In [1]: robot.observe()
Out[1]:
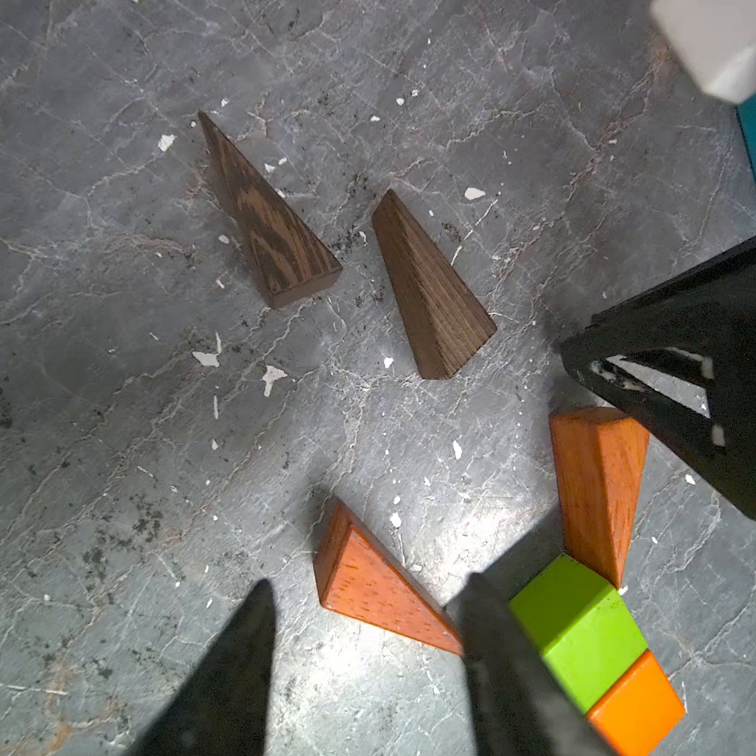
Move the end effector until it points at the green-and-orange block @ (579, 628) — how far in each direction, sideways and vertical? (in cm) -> Right 7.4 cm; down 5.8 cm
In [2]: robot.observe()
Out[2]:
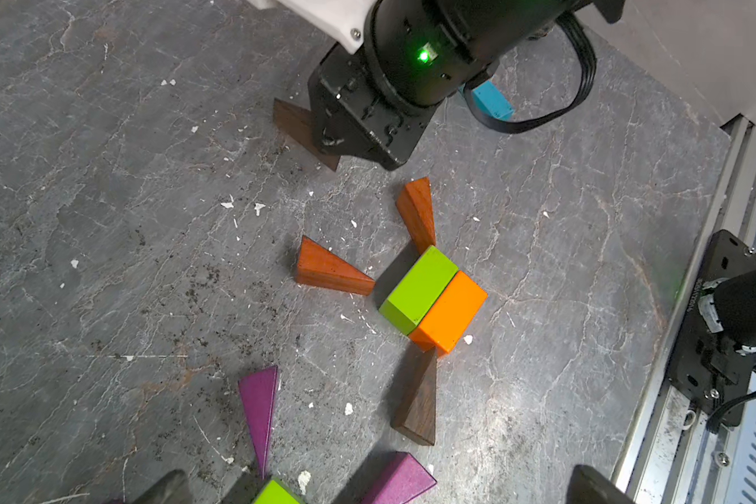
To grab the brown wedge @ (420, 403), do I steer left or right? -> Right
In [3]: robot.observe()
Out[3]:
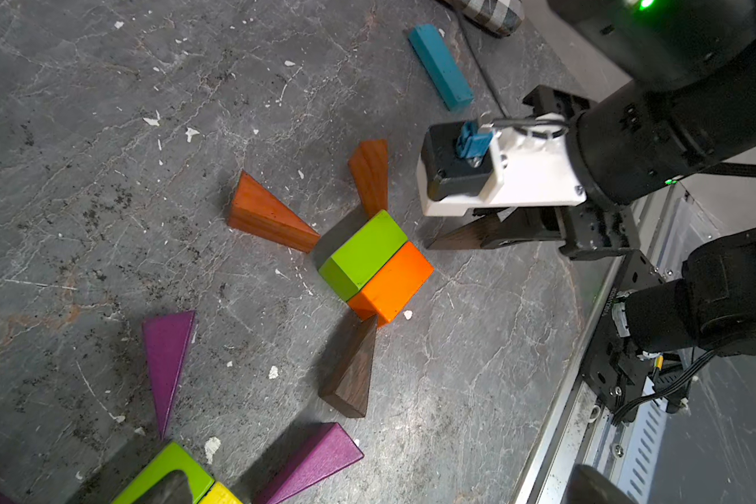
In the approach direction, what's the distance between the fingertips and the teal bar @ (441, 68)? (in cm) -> ~37.8 cm
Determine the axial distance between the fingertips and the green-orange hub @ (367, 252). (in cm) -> ~18.6 cm
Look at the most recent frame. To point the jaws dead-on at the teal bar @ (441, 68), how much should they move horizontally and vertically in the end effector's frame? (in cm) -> Right 6.4 cm; up 9.4 cm
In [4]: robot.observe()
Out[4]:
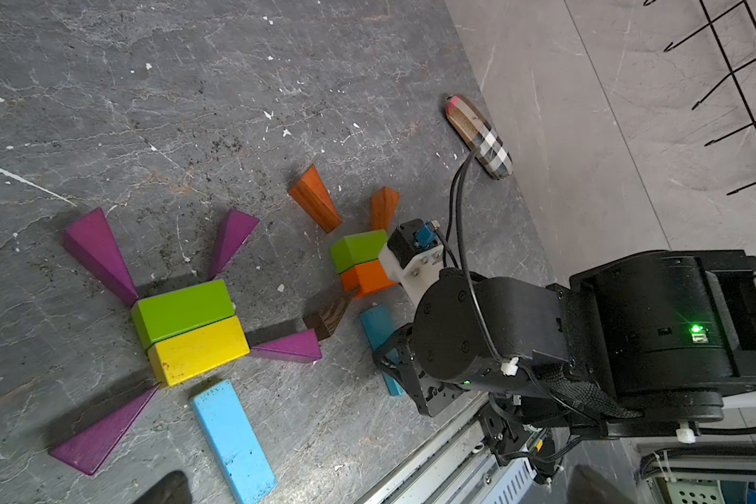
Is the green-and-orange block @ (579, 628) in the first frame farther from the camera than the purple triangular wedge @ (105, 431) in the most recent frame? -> No
